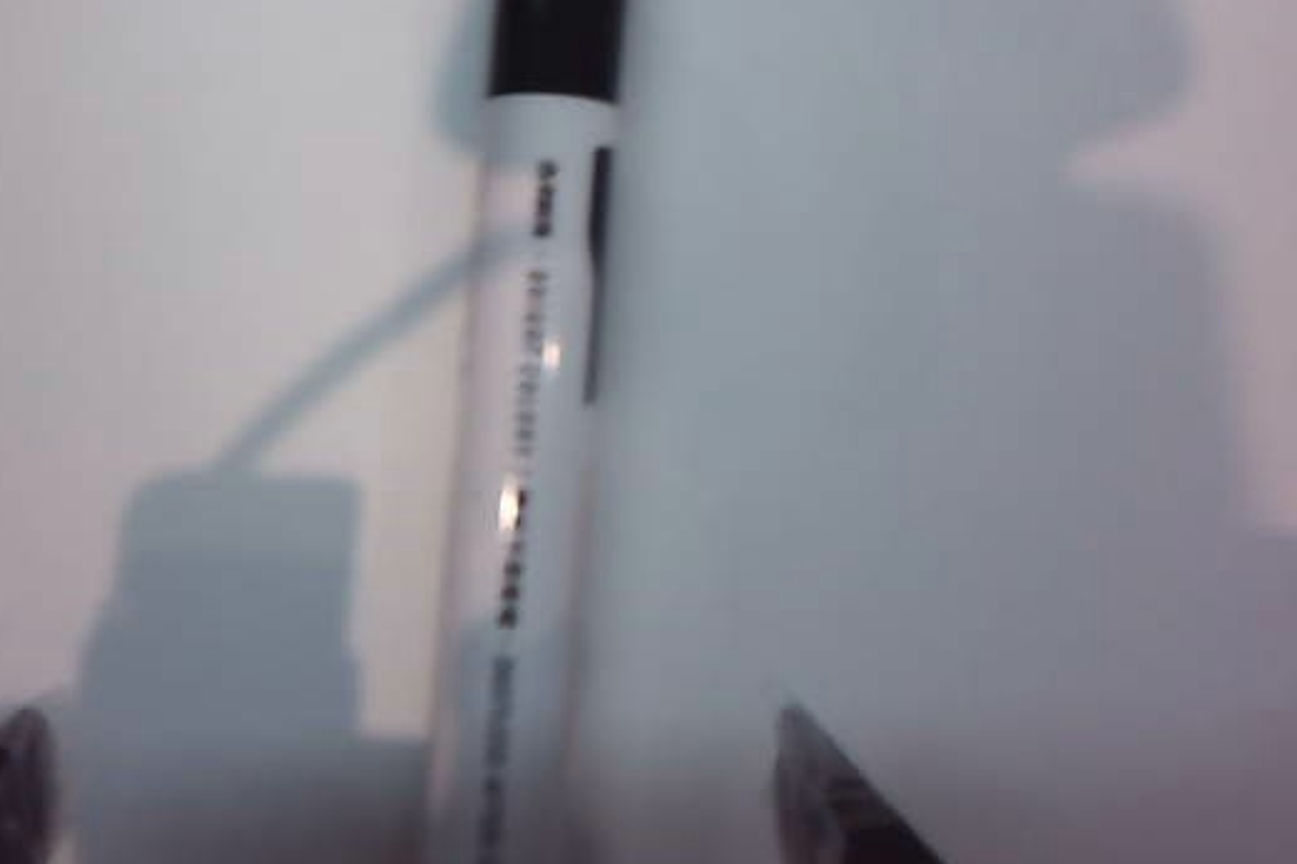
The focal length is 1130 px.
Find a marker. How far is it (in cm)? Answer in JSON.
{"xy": [519, 501], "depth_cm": 12.0}
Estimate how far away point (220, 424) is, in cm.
14.6
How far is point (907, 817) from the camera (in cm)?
13.0
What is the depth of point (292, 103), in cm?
14.7
